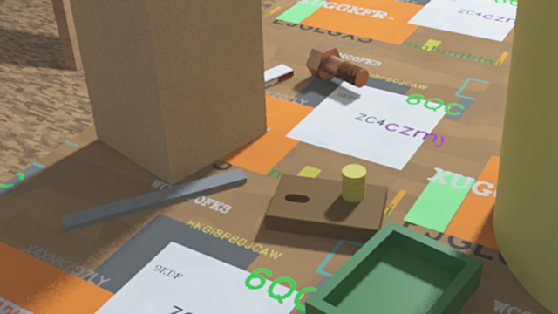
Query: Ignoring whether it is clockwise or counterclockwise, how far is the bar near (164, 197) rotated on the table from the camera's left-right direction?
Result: 23°
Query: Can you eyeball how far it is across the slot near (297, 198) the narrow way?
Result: 0.008 m
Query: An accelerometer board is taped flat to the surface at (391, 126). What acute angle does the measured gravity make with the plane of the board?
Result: 90°
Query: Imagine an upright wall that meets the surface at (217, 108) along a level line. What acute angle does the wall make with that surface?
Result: 0°
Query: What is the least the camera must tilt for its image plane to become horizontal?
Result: 56°
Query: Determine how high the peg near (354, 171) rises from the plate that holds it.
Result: 0.018 m
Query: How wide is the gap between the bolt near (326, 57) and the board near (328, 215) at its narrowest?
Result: 0.129 m
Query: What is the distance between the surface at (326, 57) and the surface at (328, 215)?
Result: 0.193 m
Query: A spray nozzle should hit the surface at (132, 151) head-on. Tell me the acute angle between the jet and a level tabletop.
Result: 0°
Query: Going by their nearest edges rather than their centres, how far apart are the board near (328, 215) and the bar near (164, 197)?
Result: 0.025 m
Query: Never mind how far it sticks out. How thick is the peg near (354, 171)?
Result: 0.014 m
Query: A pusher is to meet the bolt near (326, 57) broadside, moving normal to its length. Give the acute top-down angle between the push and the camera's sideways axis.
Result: 41°
